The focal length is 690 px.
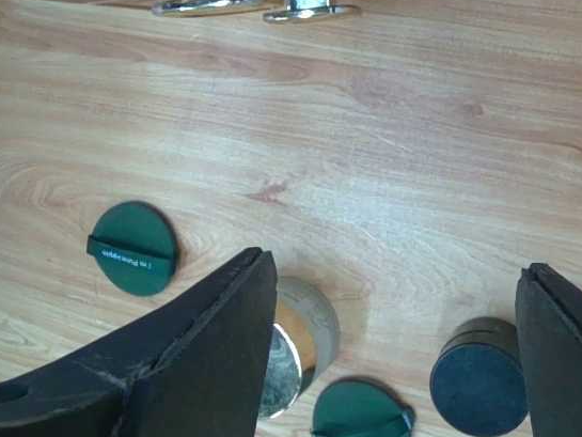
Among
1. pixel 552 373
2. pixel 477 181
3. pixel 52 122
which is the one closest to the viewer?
pixel 552 373

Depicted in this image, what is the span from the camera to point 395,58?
0.311m

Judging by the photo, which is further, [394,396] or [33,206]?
[33,206]

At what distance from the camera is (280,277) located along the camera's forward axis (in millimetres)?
360

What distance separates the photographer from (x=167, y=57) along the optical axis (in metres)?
0.363

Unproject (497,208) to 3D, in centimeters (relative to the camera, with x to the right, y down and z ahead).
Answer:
(9.5, -0.4, 30.6)

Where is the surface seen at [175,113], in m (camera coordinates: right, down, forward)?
(-0.058, -0.055, 0.368)

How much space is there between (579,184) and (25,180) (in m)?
0.307

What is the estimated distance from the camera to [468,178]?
30.8 cm

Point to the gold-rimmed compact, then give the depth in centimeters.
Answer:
(305, 330), 32.4 centimeters

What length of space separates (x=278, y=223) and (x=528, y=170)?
129 millimetres

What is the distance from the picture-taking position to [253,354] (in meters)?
0.135

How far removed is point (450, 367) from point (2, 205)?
282mm

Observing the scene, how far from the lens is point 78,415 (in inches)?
2.72

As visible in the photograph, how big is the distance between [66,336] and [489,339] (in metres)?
0.258

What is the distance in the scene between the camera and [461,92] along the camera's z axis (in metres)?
0.301

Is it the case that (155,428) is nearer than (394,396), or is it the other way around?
(155,428)

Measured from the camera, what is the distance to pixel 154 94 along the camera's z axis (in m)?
0.371
